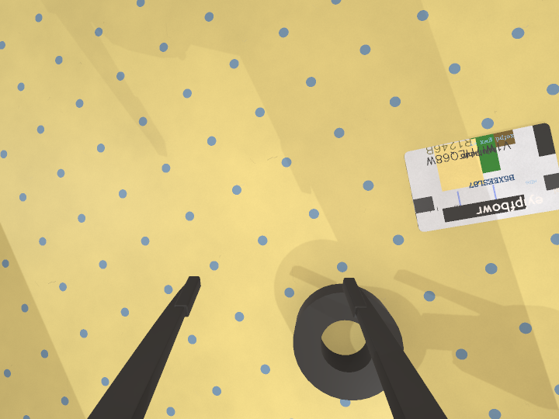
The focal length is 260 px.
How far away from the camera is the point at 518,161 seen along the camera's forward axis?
0.16 meters

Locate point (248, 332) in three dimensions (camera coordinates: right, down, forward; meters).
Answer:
(-0.022, 0.089, 0.186)

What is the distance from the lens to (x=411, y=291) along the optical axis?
0.17m

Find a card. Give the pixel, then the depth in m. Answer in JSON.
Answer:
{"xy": [484, 178], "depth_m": 0.163}

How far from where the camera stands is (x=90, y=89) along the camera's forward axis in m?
0.21

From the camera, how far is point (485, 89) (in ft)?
0.54

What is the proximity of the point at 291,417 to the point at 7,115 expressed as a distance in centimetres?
33.1

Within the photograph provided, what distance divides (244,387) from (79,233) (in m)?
0.18

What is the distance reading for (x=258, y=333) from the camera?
0.18m

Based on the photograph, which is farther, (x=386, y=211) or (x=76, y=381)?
(x=76, y=381)

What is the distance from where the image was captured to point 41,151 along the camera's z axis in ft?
0.70

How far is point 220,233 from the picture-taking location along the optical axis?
0.19 meters

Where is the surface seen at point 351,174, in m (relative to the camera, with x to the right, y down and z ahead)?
(0.049, -0.024, 0.176)

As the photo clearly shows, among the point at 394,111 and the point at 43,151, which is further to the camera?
the point at 43,151

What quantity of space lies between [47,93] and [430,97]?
0.29 m

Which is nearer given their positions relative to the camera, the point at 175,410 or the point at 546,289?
the point at 546,289

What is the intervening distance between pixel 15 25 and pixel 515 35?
0.38 m

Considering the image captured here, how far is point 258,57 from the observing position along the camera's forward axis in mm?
186
